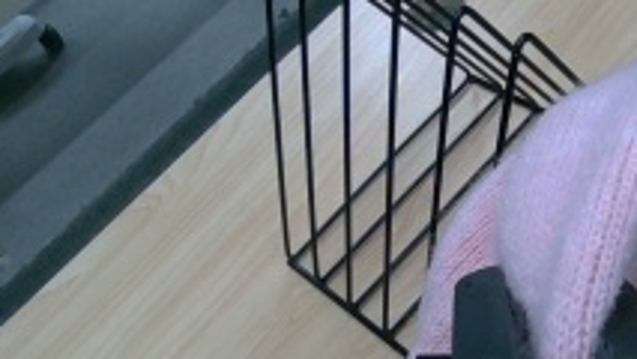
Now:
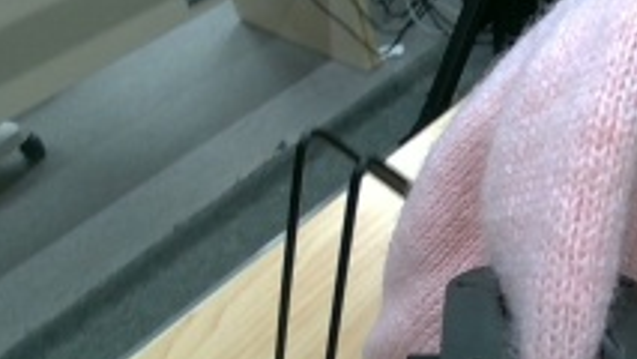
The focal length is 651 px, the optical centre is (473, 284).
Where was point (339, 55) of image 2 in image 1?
out of view
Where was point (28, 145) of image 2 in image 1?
[46, 37]
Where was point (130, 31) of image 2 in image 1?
out of view
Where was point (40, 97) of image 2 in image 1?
out of view
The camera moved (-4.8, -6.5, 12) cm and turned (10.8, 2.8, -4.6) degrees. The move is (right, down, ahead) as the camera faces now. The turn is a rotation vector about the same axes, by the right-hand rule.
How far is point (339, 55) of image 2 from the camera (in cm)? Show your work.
In image 1: out of view, so can't triangulate
Estimated depth ≈ 168.7 cm
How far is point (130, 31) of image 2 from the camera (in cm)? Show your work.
In image 1: out of view, so can't triangulate
Estimated depth ≈ 118.0 cm
